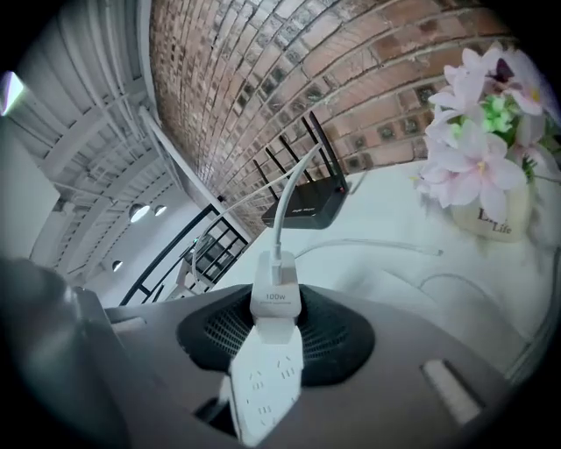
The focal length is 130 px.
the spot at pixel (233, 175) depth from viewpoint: 95.1 centimetres
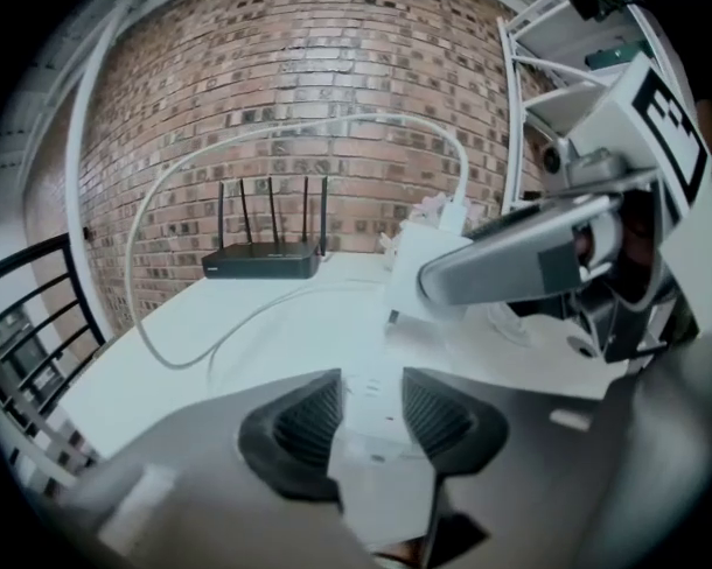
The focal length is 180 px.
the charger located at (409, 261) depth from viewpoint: 9.8 centimetres
